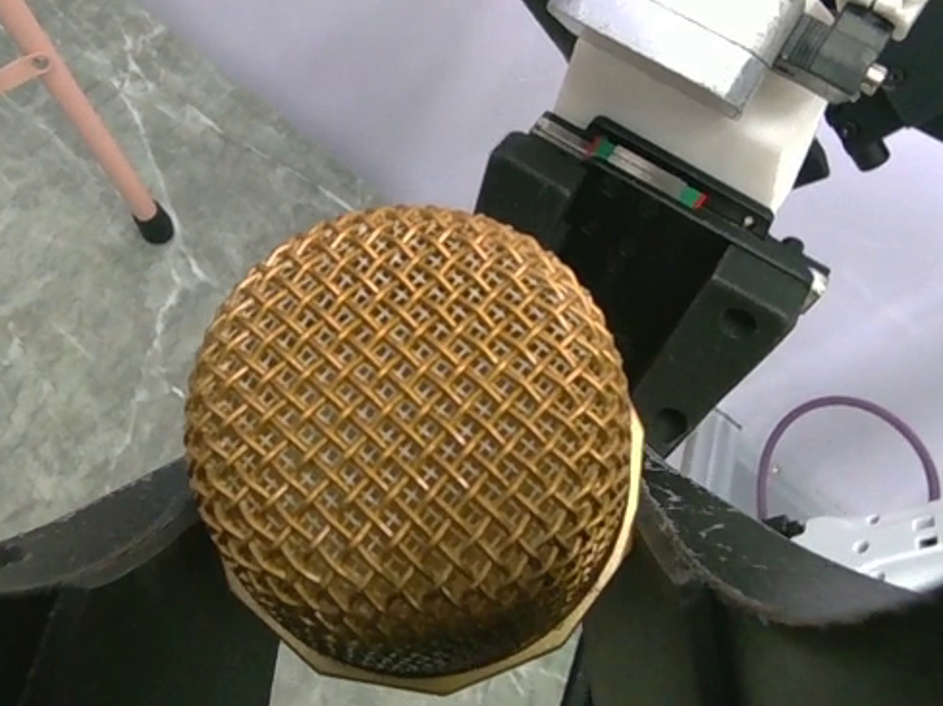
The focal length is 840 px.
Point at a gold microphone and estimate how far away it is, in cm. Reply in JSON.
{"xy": [417, 429], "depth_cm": 8.6}
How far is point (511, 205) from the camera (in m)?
0.20
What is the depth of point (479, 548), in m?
0.09
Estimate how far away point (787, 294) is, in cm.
18.5
